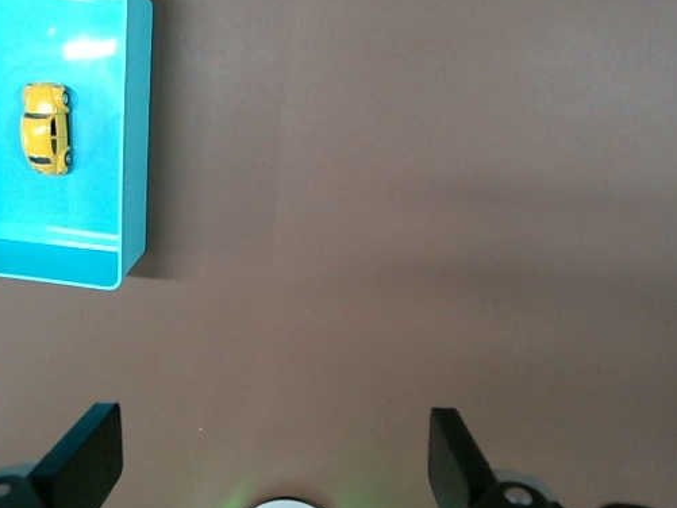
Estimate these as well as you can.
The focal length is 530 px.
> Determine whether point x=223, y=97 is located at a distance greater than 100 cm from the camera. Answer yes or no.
no
